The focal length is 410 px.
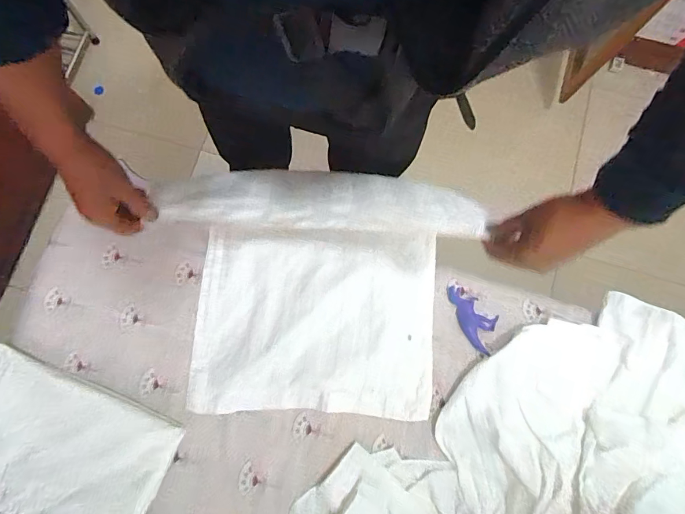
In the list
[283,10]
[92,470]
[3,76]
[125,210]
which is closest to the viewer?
[283,10]

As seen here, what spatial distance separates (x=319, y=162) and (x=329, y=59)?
2.145 ft

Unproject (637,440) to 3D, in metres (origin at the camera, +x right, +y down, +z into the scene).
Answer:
(0.490, 0.306, 0.718)

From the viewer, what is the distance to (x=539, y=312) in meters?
0.819

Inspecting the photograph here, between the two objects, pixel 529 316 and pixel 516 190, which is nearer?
pixel 516 190

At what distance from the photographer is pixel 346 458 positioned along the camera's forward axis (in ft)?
2.426

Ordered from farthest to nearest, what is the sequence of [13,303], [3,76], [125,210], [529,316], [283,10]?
[13,303], [529,316], [125,210], [3,76], [283,10]

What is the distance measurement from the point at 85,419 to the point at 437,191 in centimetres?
72.9

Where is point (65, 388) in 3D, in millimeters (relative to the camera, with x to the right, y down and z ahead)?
(-519, 246, 732)

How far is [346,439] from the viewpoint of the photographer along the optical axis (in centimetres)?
75.4

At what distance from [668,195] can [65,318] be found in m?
0.916

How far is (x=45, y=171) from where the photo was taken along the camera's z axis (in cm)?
120.6

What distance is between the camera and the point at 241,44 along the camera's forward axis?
0.287 m

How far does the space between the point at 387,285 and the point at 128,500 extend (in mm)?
581

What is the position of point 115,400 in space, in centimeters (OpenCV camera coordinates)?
(-42.2, 26.6, 73.4)

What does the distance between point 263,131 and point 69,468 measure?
0.741 metres

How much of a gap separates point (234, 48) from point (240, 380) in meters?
0.612

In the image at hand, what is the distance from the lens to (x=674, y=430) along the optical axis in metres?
0.753

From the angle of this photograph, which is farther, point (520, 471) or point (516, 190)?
point (520, 471)

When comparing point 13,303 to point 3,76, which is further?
point 13,303

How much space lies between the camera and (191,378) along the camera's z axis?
753 mm

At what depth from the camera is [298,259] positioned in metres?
0.803

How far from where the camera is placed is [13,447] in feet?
2.261
